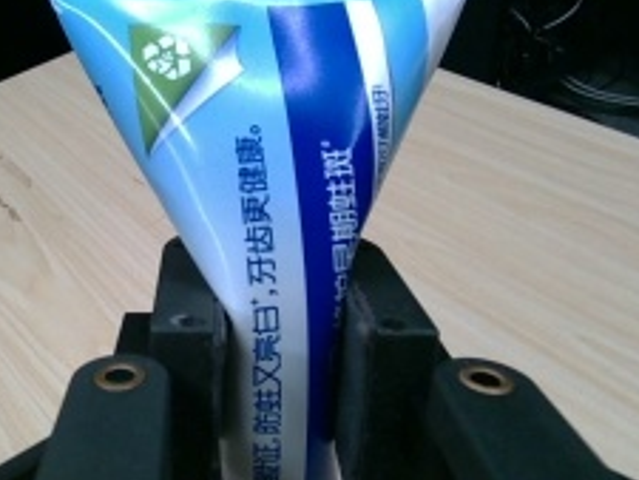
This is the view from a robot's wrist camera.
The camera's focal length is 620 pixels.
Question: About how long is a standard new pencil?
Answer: About 19 centimetres

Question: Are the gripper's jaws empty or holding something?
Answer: Holding something

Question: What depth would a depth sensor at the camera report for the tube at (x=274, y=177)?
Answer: 7.9 cm

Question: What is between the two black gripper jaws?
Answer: A blue and white tube with Chinese writing on it is between the jaws.

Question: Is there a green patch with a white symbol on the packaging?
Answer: Yes, there is a green patch with a white symbol near the top left of the packaging.

